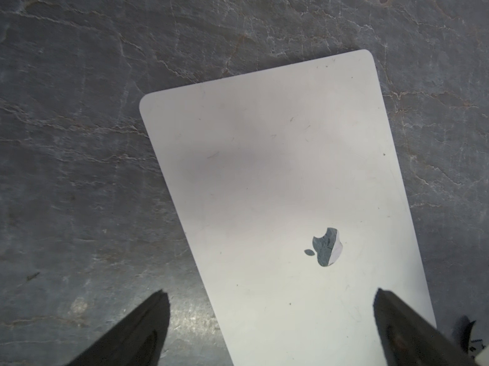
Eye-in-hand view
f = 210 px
**Question:** What's the distance from my viewpoint to the laptop located at (x=289, y=181)?
**Answer:** About 189 mm from the camera.

**Question:** Give the horizontal offset in the image from the fingertips to the laptop located at (x=289, y=181).
**Answer:** Something like 19 mm right.

